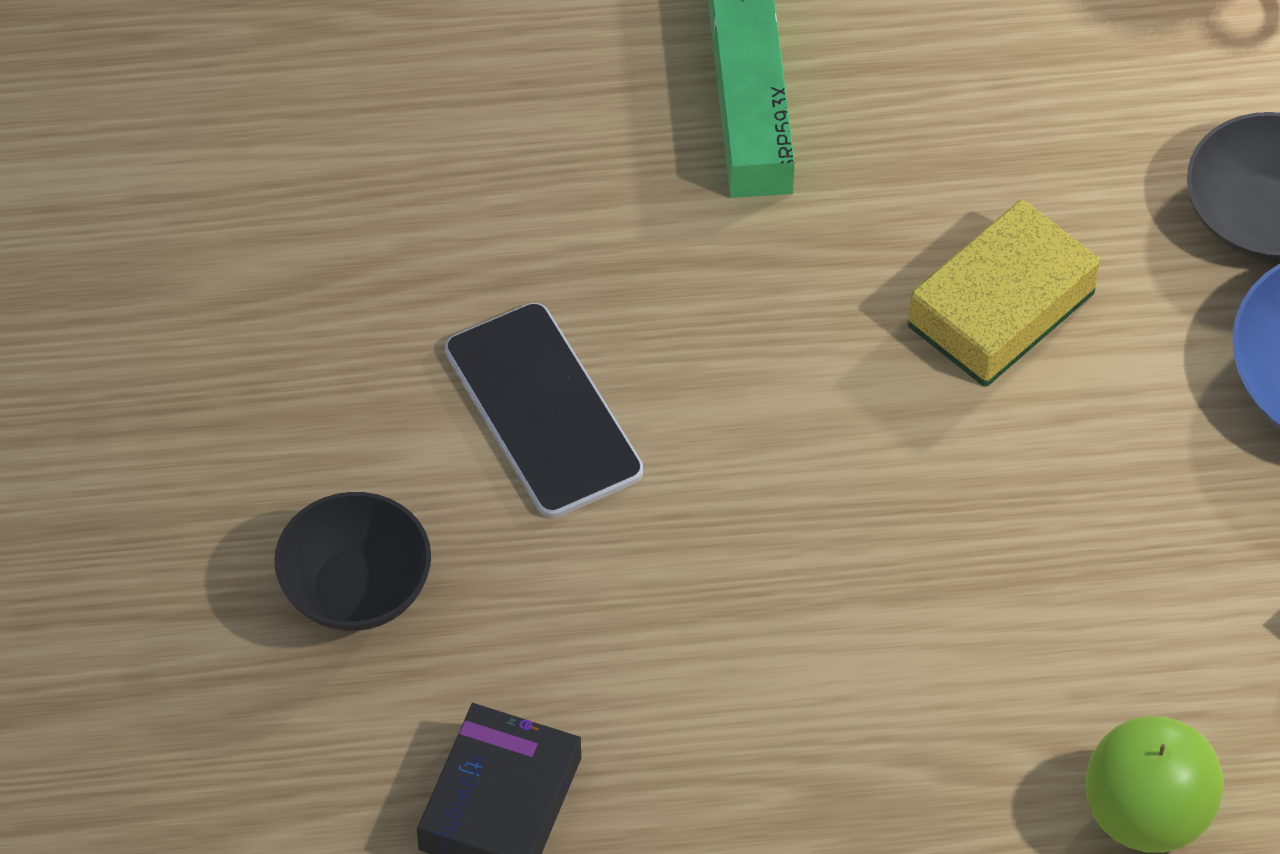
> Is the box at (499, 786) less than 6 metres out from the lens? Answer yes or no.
Yes.
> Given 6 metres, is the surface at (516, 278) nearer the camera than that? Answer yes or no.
Yes.
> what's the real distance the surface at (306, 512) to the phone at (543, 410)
They're about 0.18 metres apart.
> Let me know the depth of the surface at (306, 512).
The camera is 2.59 metres from the surface at (306, 512).
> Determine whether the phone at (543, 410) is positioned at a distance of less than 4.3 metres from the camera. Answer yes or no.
Yes.
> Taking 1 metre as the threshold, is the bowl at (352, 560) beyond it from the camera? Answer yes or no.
Yes.
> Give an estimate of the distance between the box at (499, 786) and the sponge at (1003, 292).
I get 0.49 metres.
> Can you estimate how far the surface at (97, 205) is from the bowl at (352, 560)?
Somewhere around 0.34 metres.
